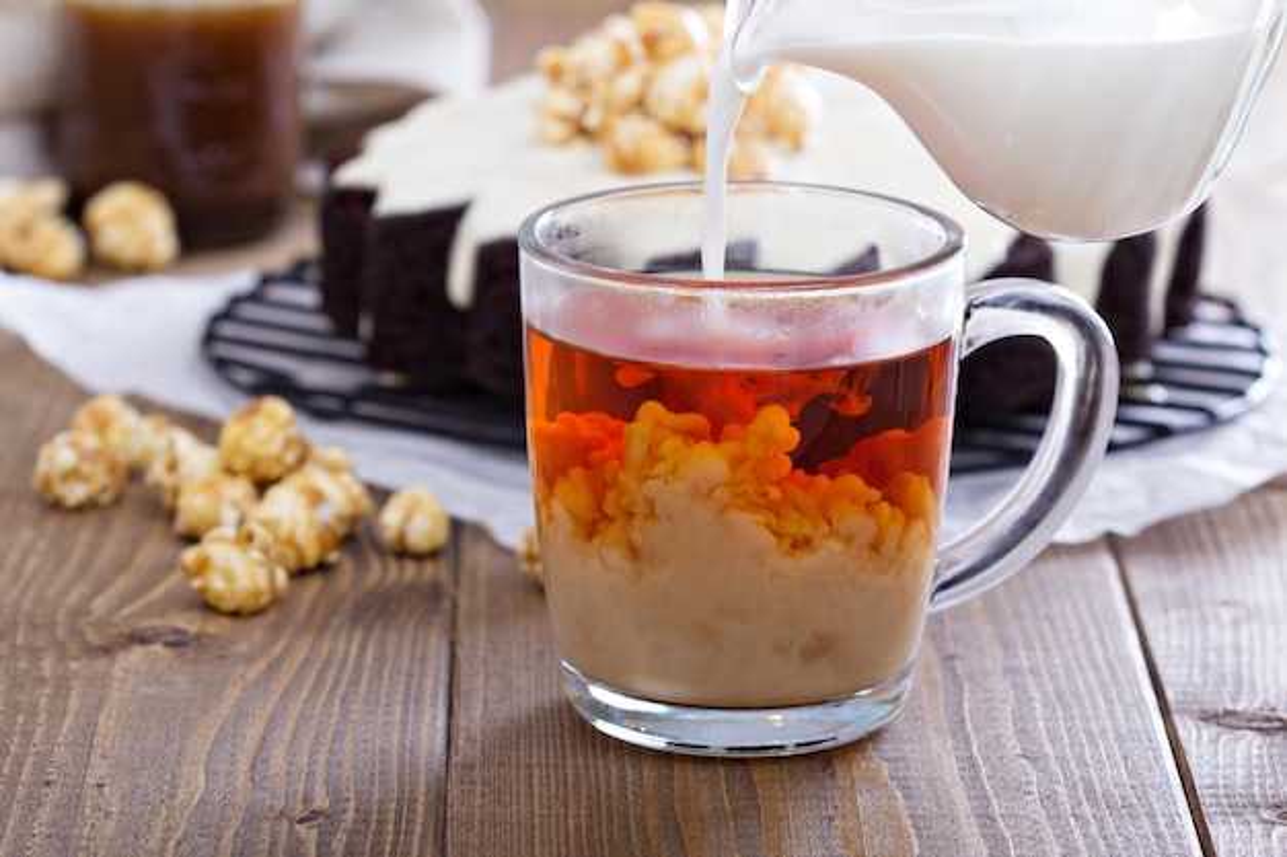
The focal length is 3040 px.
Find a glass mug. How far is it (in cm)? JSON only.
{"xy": [769, 455], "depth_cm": 55.1}
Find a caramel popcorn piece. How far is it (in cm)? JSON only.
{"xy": [233, 574], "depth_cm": 64.0}
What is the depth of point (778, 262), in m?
0.600
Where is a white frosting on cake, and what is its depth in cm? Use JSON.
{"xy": [539, 177], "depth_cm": 75.4}
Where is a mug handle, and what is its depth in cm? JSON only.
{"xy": [1057, 440], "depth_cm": 60.3}
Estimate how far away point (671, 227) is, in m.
0.605
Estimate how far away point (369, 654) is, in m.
0.622
